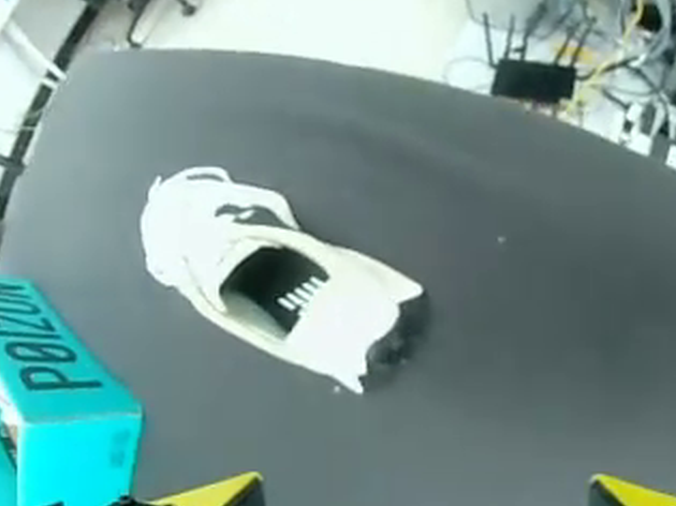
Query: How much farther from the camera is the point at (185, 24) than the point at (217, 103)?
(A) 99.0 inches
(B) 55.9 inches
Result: B
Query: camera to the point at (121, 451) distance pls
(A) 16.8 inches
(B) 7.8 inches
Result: A
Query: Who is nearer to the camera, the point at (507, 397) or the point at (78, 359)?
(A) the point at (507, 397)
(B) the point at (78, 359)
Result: A
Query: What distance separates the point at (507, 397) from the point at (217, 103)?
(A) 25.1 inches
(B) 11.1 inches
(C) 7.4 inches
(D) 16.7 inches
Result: D
